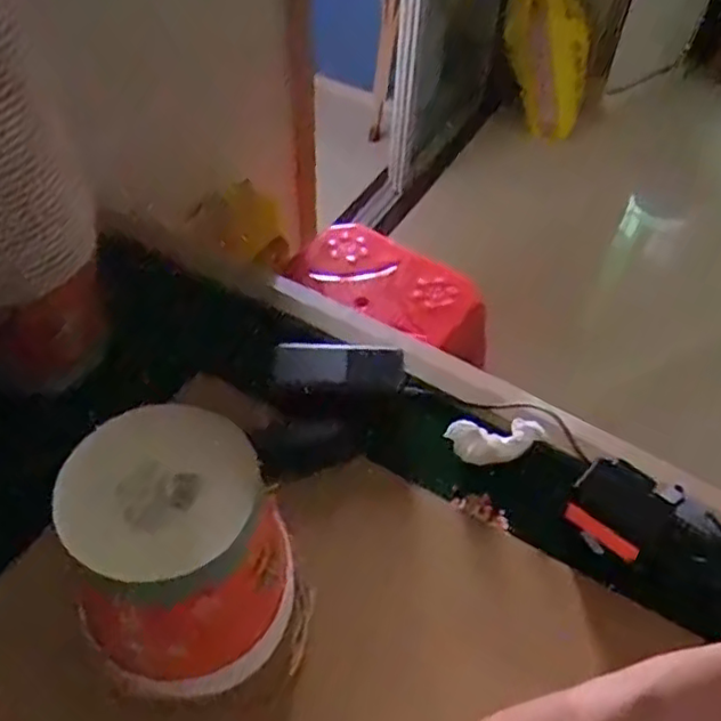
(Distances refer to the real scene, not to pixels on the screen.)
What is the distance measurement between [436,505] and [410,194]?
179.5 cm

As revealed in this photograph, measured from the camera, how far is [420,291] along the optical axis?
1.07 meters

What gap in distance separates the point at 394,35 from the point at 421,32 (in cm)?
17.8

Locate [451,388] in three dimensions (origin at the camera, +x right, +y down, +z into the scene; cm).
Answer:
(9.4, 2.9, 75.2)

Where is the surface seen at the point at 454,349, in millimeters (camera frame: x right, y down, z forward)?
(138, -16, 1059)

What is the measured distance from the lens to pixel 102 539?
440 mm

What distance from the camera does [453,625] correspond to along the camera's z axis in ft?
2.09

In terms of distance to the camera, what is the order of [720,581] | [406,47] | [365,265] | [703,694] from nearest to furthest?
[703,694], [720,581], [365,265], [406,47]

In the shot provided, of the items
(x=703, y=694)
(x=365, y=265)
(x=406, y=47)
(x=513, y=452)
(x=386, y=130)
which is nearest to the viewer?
(x=703, y=694)

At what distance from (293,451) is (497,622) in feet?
0.79

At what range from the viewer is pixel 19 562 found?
57.5 centimetres

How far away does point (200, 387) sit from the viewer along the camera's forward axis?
2.313 ft

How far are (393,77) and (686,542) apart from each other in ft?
6.32

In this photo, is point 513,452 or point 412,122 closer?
point 513,452

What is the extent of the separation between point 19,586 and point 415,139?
1.93m

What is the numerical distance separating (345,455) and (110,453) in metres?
0.27

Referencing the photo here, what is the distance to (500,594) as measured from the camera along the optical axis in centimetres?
64.6

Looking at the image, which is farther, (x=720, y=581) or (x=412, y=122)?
(x=412, y=122)

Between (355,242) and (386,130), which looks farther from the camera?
(386,130)

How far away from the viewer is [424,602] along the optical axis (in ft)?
2.11

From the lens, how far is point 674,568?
612mm

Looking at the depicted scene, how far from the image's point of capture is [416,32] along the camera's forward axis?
6.781 feet

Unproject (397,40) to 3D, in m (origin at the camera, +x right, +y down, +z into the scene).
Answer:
(0.113, -0.979, 2.212)
